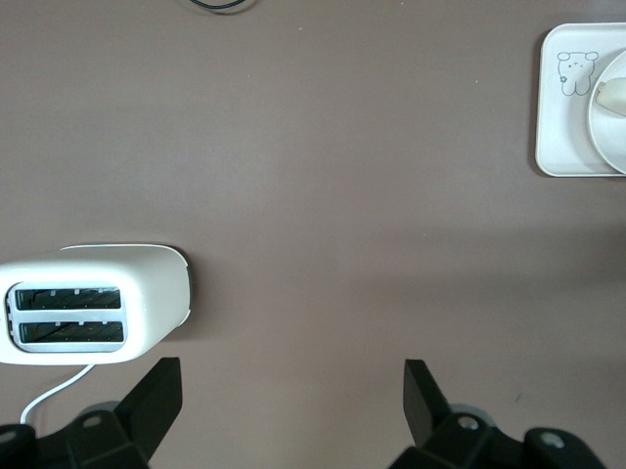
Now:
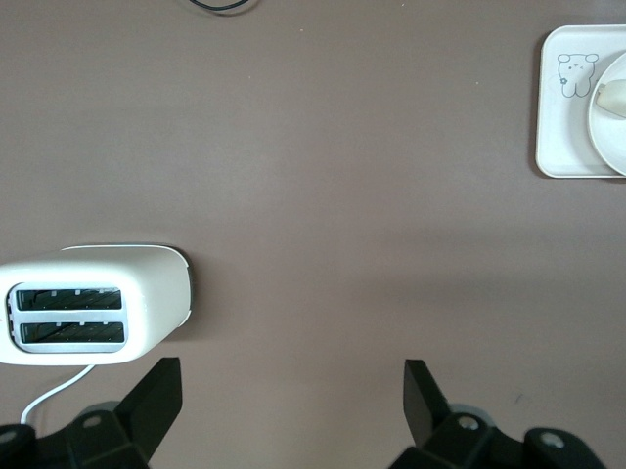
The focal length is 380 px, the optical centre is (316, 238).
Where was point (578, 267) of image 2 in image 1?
[578, 265]
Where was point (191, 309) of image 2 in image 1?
[190, 308]
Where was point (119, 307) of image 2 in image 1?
[118, 306]
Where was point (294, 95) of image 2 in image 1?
[294, 94]
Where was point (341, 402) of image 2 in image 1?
[341, 401]
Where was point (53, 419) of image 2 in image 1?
[53, 419]
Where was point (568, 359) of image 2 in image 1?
[568, 357]
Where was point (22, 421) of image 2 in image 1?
[22, 421]
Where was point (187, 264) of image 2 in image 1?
[186, 263]
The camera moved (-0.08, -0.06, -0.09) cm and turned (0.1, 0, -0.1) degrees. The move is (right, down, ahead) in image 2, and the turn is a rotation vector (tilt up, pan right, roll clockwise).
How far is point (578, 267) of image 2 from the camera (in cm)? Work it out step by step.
Same point in image 1: (578, 265)
Lens distortion: small
Corrected for the turn = (578, 265) rotated by (-0.1, 0, 0.1) degrees = (578, 266)
Shift in y = 266 − 267 = -1 px, too small to triangulate
Depth ≈ 58.7 cm
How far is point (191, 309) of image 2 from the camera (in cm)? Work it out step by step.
Same point in image 1: (190, 308)
Lens distortion: small
Corrected for the turn = (190, 308) rotated by (-0.1, 0, 0.1) degrees = (190, 308)
Shift in x = 190 − 191 = -1 px, too small to triangulate
Depth ≈ 59.8 cm
